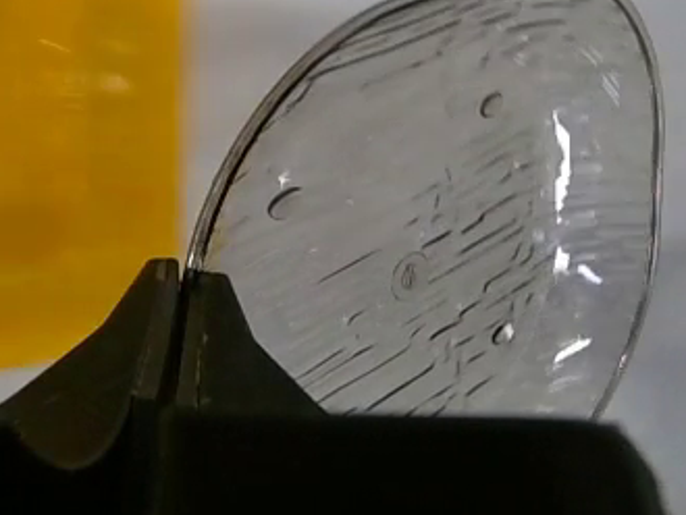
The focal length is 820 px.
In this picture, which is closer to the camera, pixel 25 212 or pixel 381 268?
pixel 381 268

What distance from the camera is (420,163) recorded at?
18.2cm

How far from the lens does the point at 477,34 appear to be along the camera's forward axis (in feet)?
0.59

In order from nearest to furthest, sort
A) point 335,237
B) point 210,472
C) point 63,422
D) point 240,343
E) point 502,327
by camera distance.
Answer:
point 210,472, point 63,422, point 240,343, point 335,237, point 502,327

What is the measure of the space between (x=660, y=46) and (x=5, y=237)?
15.48 inches

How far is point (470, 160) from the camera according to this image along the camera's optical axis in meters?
0.19

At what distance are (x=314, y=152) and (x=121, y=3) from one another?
0.438 ft

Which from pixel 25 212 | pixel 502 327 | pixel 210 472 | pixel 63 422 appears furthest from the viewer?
pixel 25 212

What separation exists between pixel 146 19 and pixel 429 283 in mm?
127

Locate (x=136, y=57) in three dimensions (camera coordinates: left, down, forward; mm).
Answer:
(67, -66, 257)

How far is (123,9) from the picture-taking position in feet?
0.85

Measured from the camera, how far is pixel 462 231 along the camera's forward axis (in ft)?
0.64

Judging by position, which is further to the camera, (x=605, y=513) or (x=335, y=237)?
(x=335, y=237)

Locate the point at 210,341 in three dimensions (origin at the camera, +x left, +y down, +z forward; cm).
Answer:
(1.7, 1.1, 10.3)

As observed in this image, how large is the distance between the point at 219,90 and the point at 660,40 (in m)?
0.29

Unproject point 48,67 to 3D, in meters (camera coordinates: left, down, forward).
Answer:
(0.108, -0.070, 0.284)

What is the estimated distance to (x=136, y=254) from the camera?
270 millimetres

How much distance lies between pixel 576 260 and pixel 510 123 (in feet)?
0.16

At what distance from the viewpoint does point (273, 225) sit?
16.4cm

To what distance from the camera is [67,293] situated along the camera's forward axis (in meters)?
0.28

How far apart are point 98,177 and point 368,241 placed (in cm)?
14.2

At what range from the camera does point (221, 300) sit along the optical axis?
122 mm
